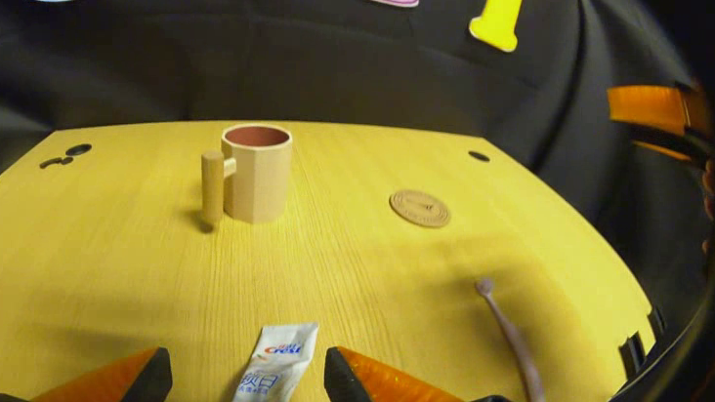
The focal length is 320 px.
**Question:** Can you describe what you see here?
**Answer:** A yellowish wooden tabletop holds a tan mug with a chunky handle, a round coaster, a white-and-blue toothpaste tube and a thin pinkish stick-like item. Dark cloth hangs behind the table, with a few colourful objects near the top and right edges. Two orange gripper fingertips reach in from the bottom.

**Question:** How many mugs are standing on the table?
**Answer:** There is one mug on the table.

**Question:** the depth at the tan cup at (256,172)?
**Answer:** I'd say 11.6 in.

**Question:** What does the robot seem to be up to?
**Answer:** Probably picking up or arranging the tabletop items.

